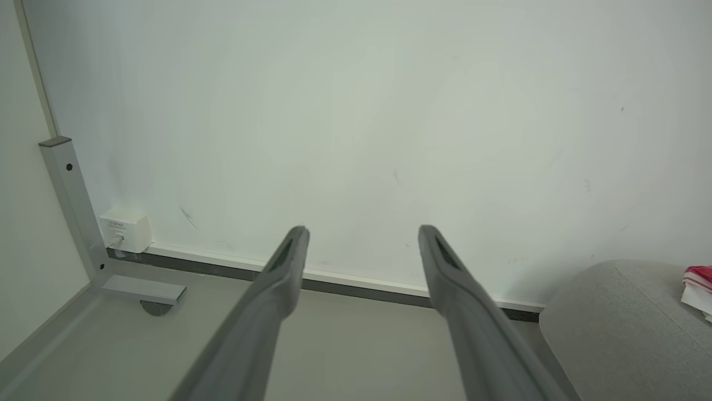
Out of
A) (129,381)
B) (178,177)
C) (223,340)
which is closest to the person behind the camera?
(223,340)

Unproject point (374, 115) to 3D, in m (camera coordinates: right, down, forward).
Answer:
(0.036, -0.190, 0.528)

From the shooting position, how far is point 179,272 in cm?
70.4

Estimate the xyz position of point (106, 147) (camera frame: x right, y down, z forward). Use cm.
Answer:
(-54.3, -14.4, 56.6)

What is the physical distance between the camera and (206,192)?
615 mm

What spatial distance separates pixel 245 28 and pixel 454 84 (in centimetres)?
38.7

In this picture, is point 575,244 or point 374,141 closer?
point 374,141

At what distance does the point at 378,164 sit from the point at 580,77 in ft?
1.346

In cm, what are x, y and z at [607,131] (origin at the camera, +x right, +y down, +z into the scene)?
(51.2, -16.6, 52.8)

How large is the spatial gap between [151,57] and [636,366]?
100.1 centimetres

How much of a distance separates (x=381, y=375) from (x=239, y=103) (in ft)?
2.071

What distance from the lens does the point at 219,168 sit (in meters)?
0.585

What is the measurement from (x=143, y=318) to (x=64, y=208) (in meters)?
0.278

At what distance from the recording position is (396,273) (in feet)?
2.365

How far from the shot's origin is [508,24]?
1.473 feet

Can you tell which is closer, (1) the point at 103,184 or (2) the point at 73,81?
(2) the point at 73,81

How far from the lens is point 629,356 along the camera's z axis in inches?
16.64

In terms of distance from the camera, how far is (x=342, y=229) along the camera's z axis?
2.152 feet

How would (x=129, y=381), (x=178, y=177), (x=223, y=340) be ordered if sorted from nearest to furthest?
(x=223, y=340), (x=129, y=381), (x=178, y=177)

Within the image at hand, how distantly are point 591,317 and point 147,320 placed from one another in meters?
0.923

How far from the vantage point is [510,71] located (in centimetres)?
48.3

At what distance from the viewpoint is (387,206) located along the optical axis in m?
0.623

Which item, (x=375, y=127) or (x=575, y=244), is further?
(x=575, y=244)
